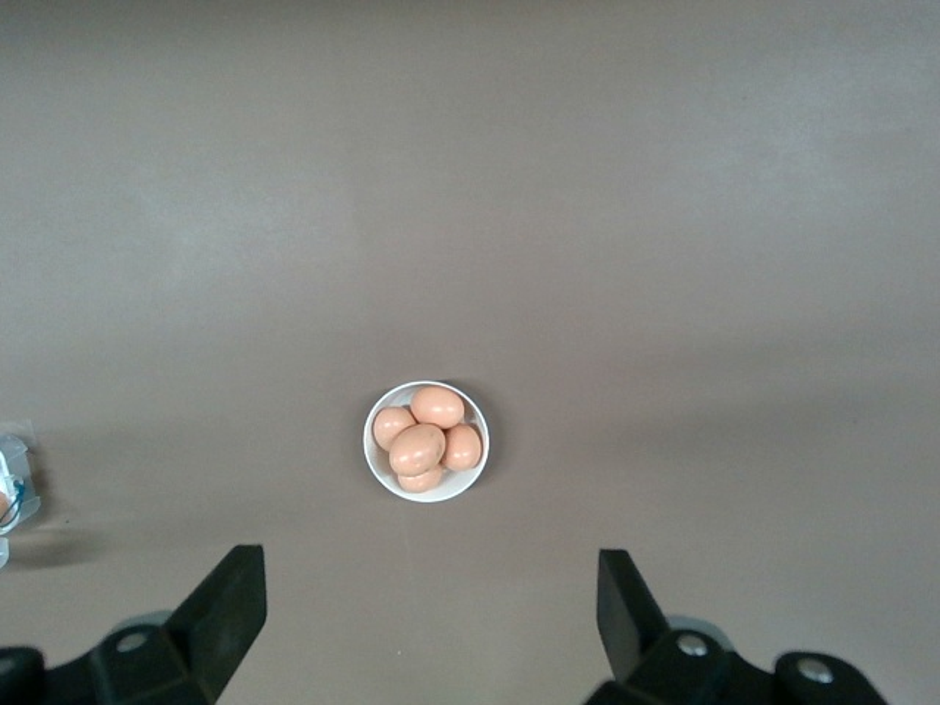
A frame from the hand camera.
Q: Q: how far are the fingertips from the brown egg at pixel column 416, row 451? Answer in a sentence.
A: Distance from the claw tips to the brown egg at pixel column 416, row 451 is estimated at 35.1 cm.
Q: how far is the hand from the white bowl at pixel column 456, row 483 at the finger tips
Answer in a sentence.
A: The distance separating the white bowl at pixel column 456, row 483 from the fingertips is 39.1 cm.
